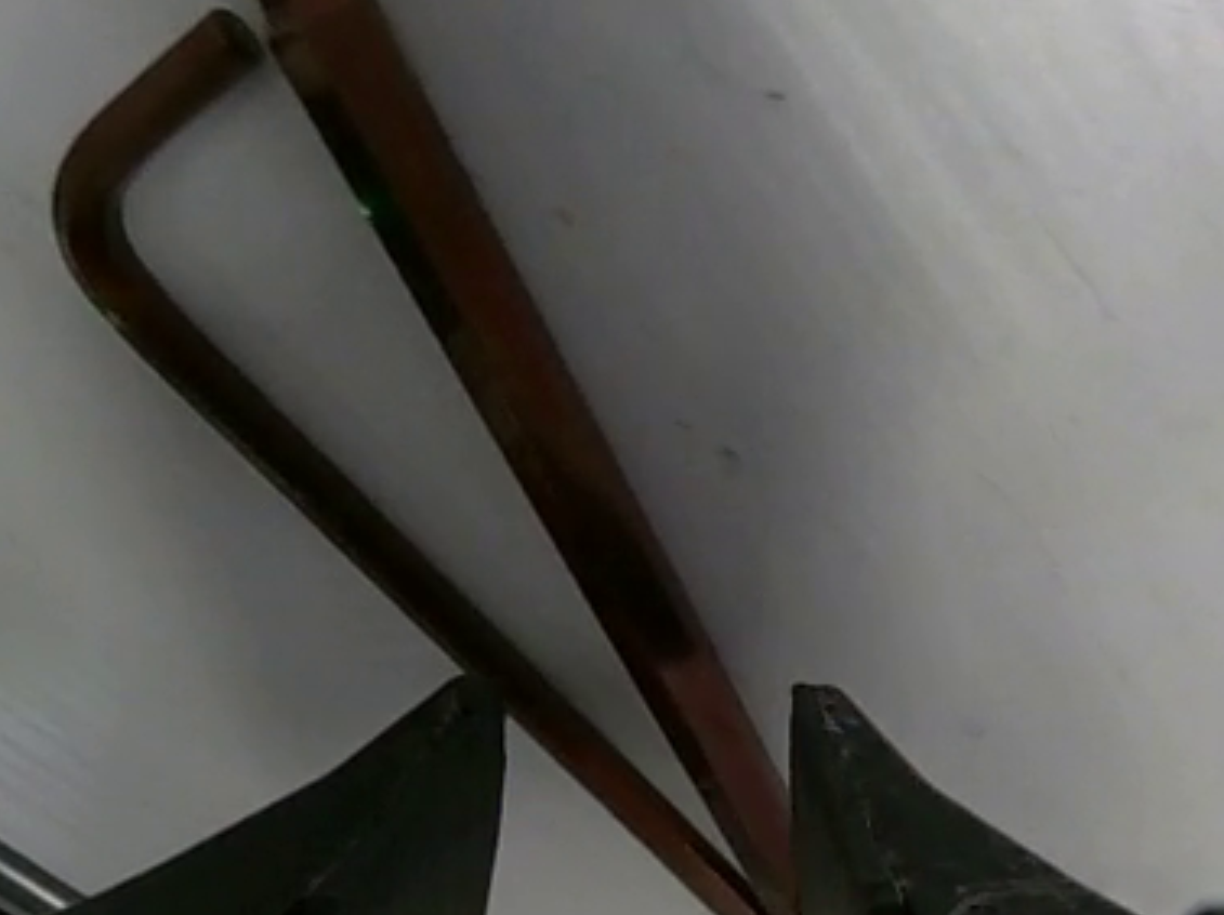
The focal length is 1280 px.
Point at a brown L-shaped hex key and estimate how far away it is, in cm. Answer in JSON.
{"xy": [339, 53], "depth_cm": 12.4}
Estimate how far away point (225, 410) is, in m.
0.149
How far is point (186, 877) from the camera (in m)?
0.087
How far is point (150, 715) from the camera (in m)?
0.181
